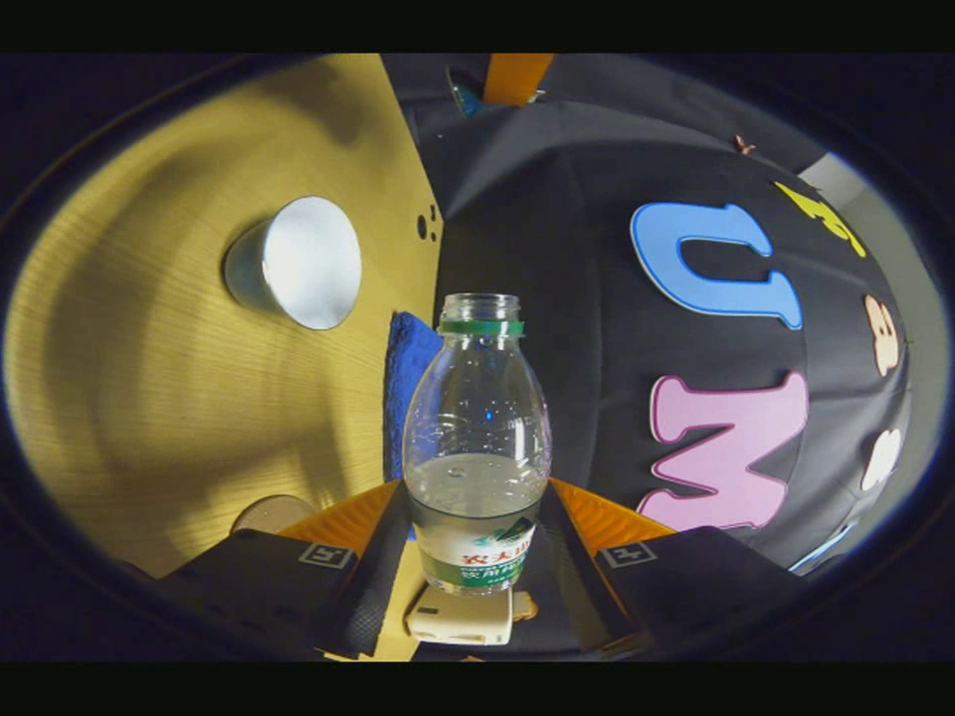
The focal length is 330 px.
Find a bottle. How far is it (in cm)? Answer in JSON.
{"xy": [476, 431], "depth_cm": 11.3}
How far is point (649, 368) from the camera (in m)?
0.493
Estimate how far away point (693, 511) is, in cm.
42.4
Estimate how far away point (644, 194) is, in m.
0.519
